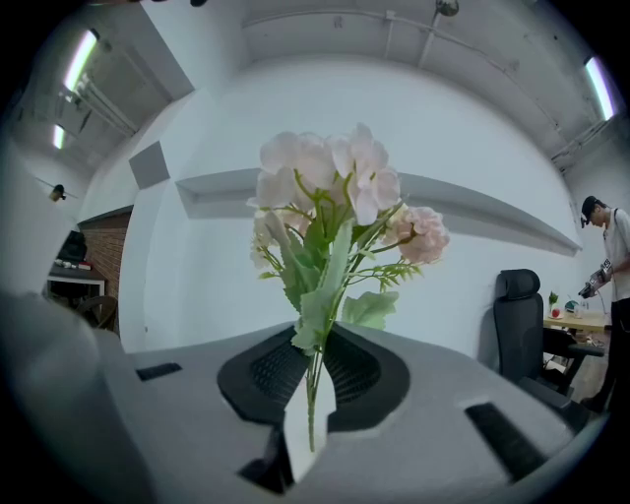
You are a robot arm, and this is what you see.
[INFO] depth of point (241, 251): 63.3 centimeters
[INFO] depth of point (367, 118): 54.1 centimeters
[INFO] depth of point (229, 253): 63.6 centimeters
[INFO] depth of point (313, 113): 56.1 centimeters
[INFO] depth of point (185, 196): 64.4 centimeters
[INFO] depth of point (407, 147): 49.7 centimeters
